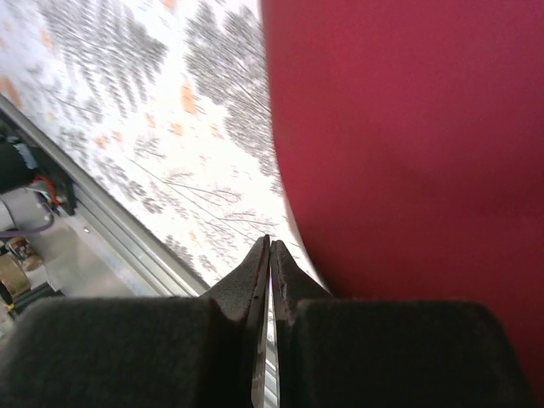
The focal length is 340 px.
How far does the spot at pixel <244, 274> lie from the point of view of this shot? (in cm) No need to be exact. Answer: It's about 10 cm away.
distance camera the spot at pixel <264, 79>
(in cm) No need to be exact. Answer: The camera is 17 cm from the spot at pixel <264, 79>.
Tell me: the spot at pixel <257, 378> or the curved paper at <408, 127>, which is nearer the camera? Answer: The spot at pixel <257, 378> sits closer.
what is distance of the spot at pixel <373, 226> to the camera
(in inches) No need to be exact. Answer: It's 7 in away.
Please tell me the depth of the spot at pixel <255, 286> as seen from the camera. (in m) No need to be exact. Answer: About 0.09 m.
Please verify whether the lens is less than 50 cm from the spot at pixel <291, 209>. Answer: Yes.
